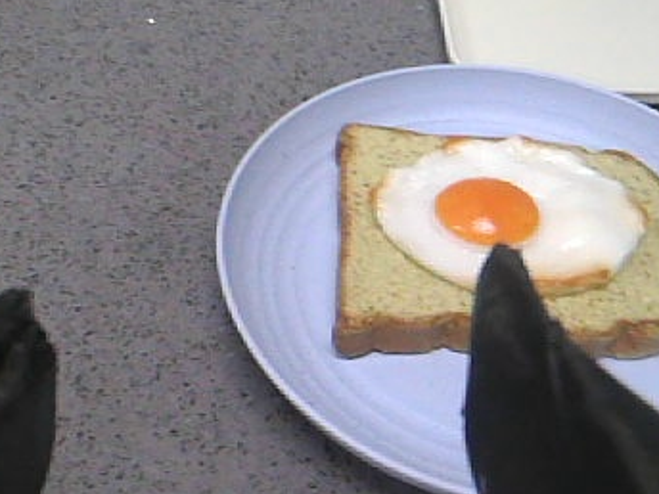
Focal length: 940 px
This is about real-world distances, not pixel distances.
| straight-line distance the spot at pixel (129, 6) to the spot at pixel (194, 56) | 64 mm. |
| the spot at pixel (121, 106) camera depth | 466 mm. |
| spatial distance the spot at pixel (33, 186) to the spot at pixel (121, 106) | 68 mm. |
| distant one of the spot at pixel (573, 449), the spot at pixel (194, 56) | The spot at pixel (194, 56). |
| closer to camera (the spot at pixel (33, 186) vs the spot at pixel (75, 487)) | The spot at pixel (75, 487). |
